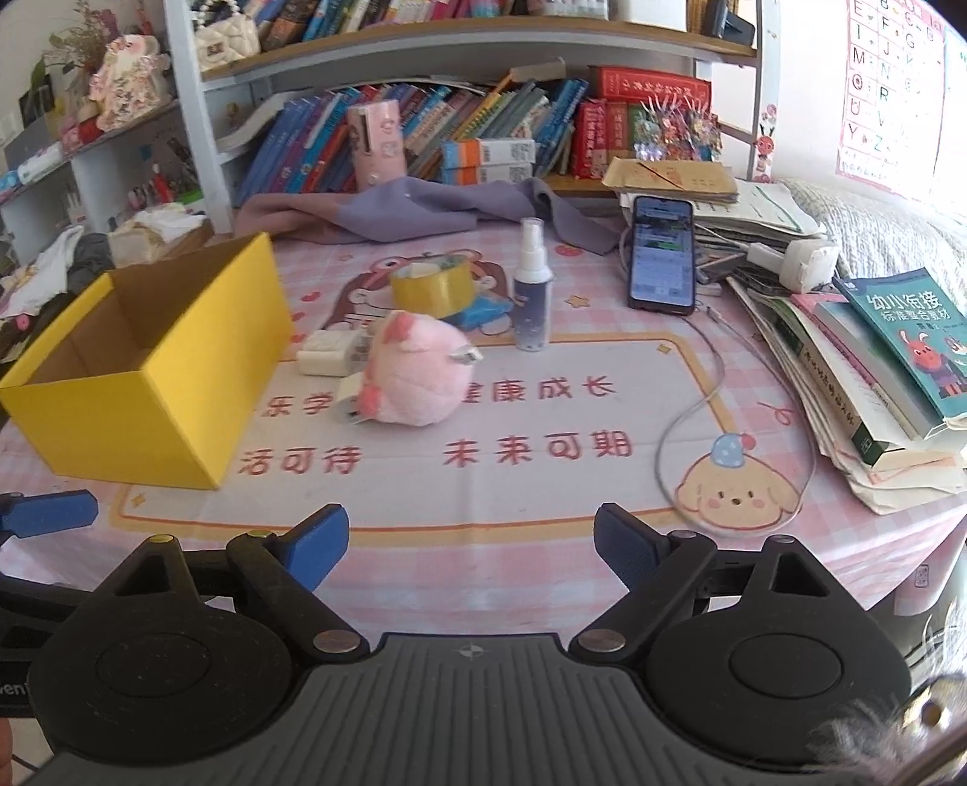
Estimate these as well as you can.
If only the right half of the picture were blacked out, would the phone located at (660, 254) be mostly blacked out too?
yes

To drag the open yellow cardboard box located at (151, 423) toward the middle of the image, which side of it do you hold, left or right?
right

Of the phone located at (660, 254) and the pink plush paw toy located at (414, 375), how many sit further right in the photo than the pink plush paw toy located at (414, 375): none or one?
one

